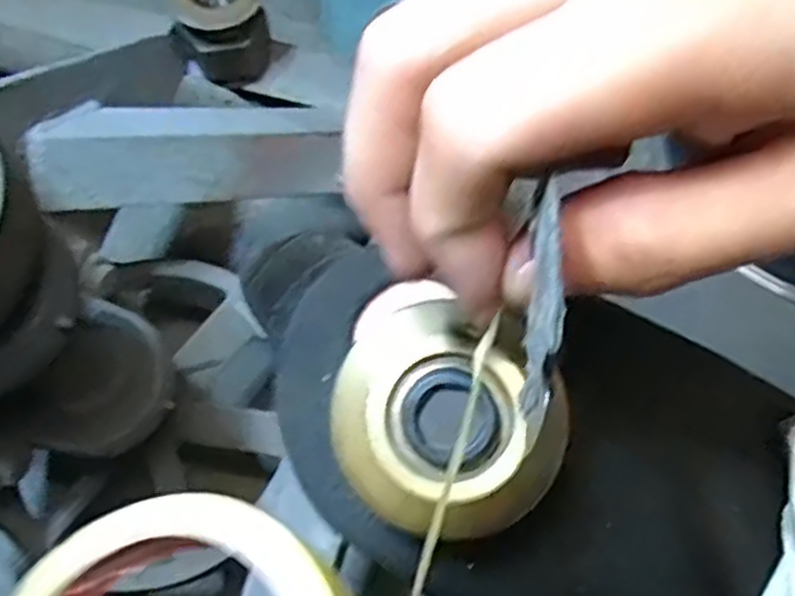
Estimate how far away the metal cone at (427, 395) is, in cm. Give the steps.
Opposite edges: (448, 298), (448, 541)
True span ≈ 6.4 cm
Apparent span = 541 − 298 = 243 px
Focal length ≈ 790 px
Distance = focal length × true span ÷ apparent span = 790 × 6.4 ÷ 243 = 20.8 cm
